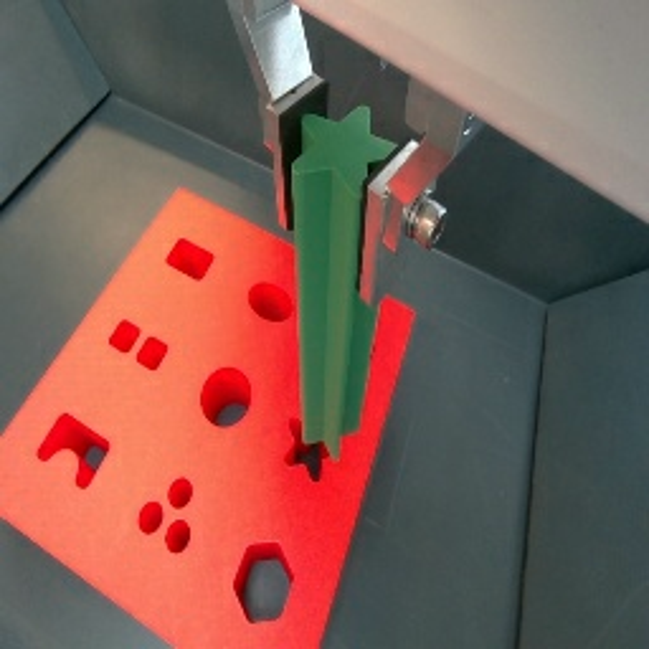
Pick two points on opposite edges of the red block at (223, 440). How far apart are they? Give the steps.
Actual size ~ 22.7 cm
Opposite edges: (61, 354), (356, 511)
Size in the image = sqrt((356 - 61)**2 + (511 - 354)**2) = 334 px
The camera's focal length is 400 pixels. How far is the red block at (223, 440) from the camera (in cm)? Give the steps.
Distance from the camera = focal length * actual size / size in the image = 400 * 22.7 / 334 = 27.2 cm
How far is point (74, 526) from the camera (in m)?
0.242
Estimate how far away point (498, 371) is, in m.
0.368
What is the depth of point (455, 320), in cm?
38.7
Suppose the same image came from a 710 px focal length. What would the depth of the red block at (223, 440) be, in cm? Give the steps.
Distance from the camera = focal length * actual size / size in the image = 710 * 22.7 / 334 = 48.3 cm
